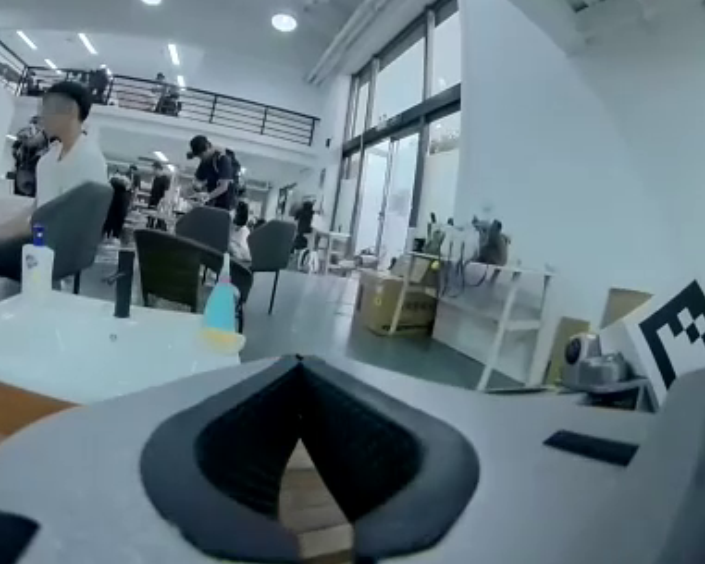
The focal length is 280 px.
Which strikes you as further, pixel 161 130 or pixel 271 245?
pixel 161 130

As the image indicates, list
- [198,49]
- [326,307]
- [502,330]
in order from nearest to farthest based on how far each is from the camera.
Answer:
[502,330] → [326,307] → [198,49]

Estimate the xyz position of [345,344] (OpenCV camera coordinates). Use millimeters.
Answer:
(-49, 472, 2133)

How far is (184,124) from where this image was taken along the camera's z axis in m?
4.257

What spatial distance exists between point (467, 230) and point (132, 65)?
7414 millimetres

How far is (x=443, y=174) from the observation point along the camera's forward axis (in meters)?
3.237

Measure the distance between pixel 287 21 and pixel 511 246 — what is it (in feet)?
18.103

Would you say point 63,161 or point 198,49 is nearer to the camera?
point 63,161

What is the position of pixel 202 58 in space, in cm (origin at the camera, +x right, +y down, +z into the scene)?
(-315.3, -484.9, 422.4)

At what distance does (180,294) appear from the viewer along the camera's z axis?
89.9 cm

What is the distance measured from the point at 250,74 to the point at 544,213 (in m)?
6.083

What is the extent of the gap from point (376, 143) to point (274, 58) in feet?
11.029

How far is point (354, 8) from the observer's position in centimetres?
368.1

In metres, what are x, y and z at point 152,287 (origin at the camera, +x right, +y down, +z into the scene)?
(-0.740, 0.052, 0.892)

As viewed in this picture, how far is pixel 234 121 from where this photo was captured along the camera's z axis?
15.840ft

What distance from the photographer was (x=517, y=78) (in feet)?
6.384

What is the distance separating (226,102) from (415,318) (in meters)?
5.596

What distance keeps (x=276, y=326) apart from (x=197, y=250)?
4.682 ft

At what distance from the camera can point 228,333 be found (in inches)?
23.99

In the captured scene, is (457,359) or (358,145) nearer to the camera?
(457,359)

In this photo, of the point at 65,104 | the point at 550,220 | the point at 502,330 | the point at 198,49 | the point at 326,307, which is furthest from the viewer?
the point at 198,49

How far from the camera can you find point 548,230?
192.0 centimetres

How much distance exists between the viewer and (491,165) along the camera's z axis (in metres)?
2.304
